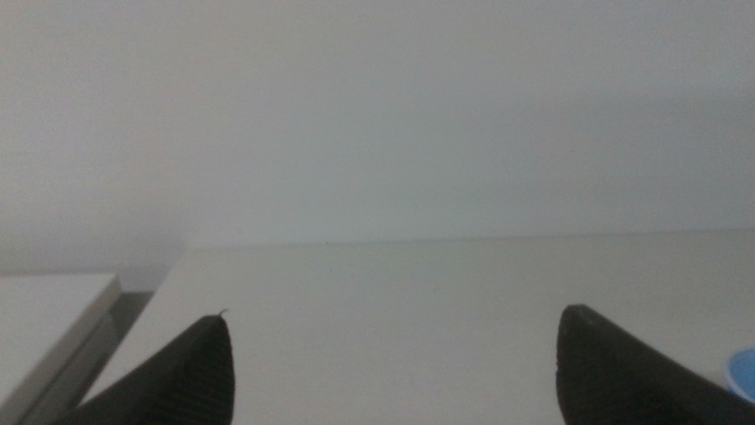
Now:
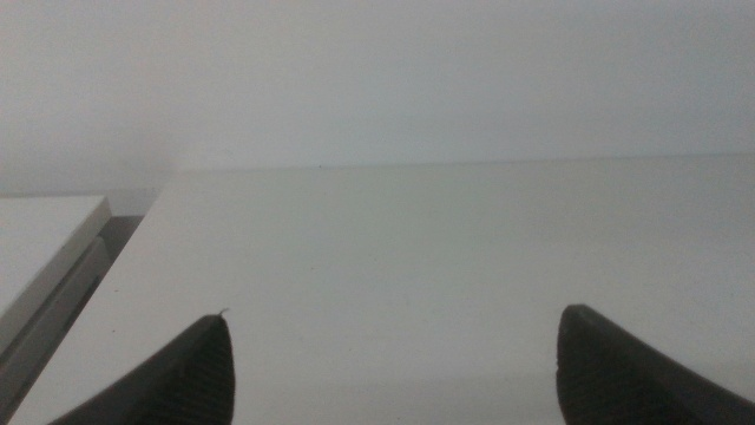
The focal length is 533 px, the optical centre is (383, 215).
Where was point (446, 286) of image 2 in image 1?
[451, 366]
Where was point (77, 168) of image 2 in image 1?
[91, 245]
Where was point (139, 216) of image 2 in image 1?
[150, 292]
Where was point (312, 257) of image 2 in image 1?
[318, 336]
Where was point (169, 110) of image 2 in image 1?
[183, 190]
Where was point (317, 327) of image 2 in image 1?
[325, 409]
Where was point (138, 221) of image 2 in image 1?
[149, 297]
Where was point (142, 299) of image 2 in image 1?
hidden
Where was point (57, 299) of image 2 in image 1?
[67, 378]
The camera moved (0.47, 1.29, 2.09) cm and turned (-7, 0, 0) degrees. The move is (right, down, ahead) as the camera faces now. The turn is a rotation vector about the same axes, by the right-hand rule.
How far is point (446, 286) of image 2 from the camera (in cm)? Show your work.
Match in image 1: (451, 366)
Lens distortion: small
With the camera's turn undone = (451, 366) rotated by (7, 0, 0) degrees = (449, 298)
Parallax in y = 298 - 286 = 12 px
Pixels from centre = 298 - 215 = 83 px
Depth = (focal length * move down - pixels from centre * move ahead) / parallax = (533 * 1.29 - 83 * 2.09) / 12 = (687.57 - 173.47) / 12 = 514.1 / 12 = 42.8 cm
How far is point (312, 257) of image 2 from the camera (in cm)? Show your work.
Match in image 1: (318, 336)
Lens distortion: small
With the camera's turn undone = (318, 336) rotated by (7, 0, 0) degrees = (319, 269)
Parallax in y = 269 - 257 = 12 px
Pixels from centre = 269 - 215 = 54 px
Depth = (focal length * move down - pixels from centre * move ahead) / parallax = (533 * 1.29 - 54 * 2.09) / 12 = (687.57 - 112.86) / 12 = 574.71 / 12 = 47.9 cm
